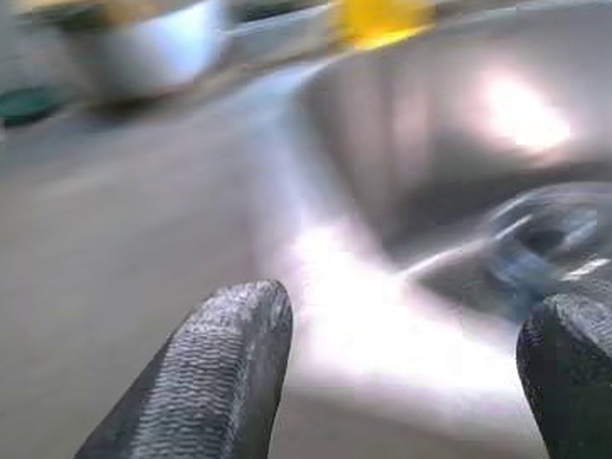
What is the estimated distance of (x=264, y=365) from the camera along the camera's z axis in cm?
8.1

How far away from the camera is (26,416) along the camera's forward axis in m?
0.195

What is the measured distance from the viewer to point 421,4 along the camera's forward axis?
0.625 m

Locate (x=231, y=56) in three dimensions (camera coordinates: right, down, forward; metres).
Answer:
(-0.059, -0.139, 0.555)

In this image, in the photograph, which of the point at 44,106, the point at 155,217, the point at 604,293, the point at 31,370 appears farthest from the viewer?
the point at 44,106

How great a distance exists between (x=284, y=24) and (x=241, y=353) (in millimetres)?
500

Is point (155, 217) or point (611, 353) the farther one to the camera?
point (155, 217)

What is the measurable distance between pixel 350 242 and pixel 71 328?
101mm

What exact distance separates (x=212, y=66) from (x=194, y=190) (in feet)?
0.783

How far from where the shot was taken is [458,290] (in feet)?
1.648

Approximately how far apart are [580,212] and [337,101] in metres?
0.202

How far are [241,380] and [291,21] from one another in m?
0.506

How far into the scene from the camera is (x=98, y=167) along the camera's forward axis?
40.0 centimetres

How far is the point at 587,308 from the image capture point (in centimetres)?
8.6

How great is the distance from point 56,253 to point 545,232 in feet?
1.121

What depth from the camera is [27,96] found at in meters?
0.564

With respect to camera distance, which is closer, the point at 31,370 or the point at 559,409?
the point at 559,409

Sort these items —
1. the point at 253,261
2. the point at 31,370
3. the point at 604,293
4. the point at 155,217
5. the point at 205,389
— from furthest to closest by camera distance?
the point at 604,293, the point at 155,217, the point at 253,261, the point at 31,370, the point at 205,389

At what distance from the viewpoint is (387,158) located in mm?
552

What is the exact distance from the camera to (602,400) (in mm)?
72

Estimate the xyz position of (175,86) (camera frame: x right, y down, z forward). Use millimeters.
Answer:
(-97, -108, 526)

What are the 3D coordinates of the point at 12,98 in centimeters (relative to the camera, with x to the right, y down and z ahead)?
(-23.3, -10.4, 56.5)
